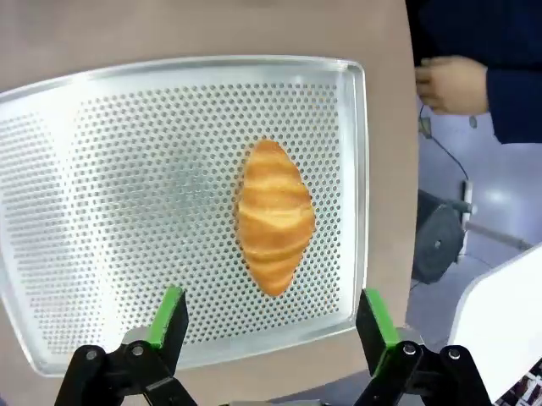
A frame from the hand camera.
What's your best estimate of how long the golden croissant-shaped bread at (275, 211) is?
Roughly 14.0 centimetres.
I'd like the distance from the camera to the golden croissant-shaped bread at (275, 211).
Roughly 24.8 centimetres.
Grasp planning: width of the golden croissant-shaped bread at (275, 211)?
Roughly 6.6 centimetres.
